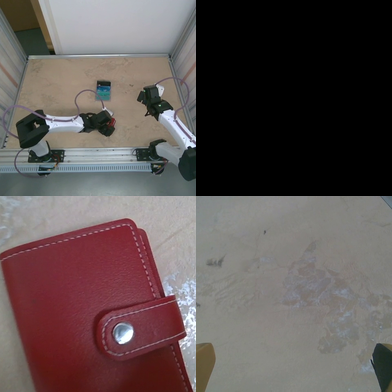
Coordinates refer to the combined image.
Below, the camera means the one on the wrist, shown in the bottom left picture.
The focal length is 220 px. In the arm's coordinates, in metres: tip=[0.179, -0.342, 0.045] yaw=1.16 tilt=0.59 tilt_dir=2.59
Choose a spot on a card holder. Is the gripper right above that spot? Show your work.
Card holder: pixel (83, 317)
Going straight down, the gripper lands at: (91, 364)
Gap right in the image: about -0.004 m
Gap up in the image: about 0.021 m
Image right, in the arm's axes = (cos(yaw), sin(yaw)) = (cos(1.16), sin(1.16)) = (0.399, 0.917)
Image up, in the arm's axes = (-sin(yaw), cos(yaw)) = (-0.917, 0.399)
Move = gap right * image right + gap up * image up = -0.004 * (0.399, 0.917) + 0.021 * (-0.917, 0.399) = (-0.021, 0.005) m
Target = tip + move = (0.179, -0.342) + (-0.021, 0.005) = (0.158, -0.337) m
Distance to move = sqrt((-0.021)^2 + 0.005^2) = 0.022 m
Lined up (within 0.02 m)? 0.022 >= 0.02, so no
